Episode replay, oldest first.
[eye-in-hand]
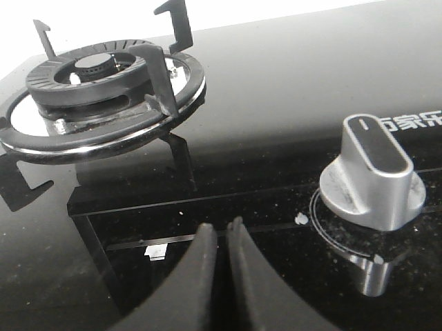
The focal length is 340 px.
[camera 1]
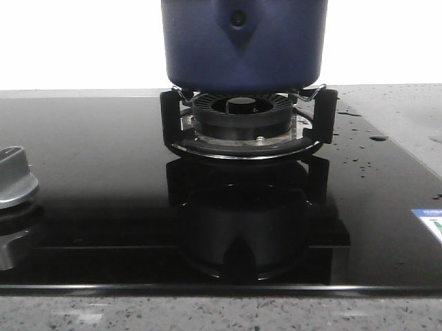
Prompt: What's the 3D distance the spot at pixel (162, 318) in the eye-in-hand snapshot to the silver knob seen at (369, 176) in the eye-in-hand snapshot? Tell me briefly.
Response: Straight line: 100 mm.

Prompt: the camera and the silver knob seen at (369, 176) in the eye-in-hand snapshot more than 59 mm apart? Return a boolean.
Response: true

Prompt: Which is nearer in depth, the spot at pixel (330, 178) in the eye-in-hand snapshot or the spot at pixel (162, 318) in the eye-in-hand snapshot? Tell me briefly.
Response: The spot at pixel (162, 318) in the eye-in-hand snapshot is in front.

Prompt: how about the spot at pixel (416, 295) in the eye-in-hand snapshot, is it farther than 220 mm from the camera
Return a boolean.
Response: false

